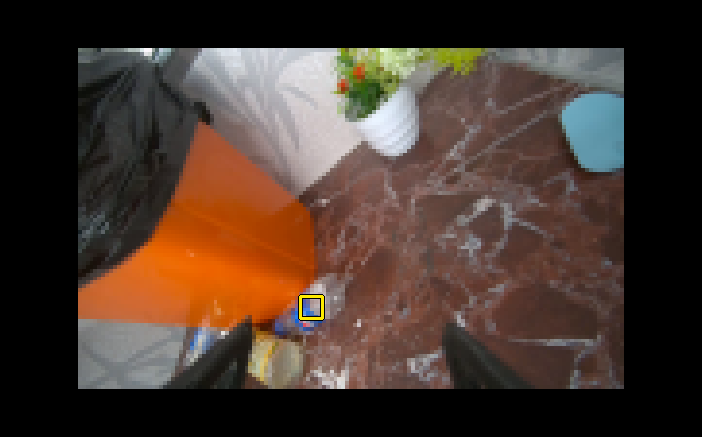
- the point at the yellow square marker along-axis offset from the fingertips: 15.1 cm
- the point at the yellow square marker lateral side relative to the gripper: left
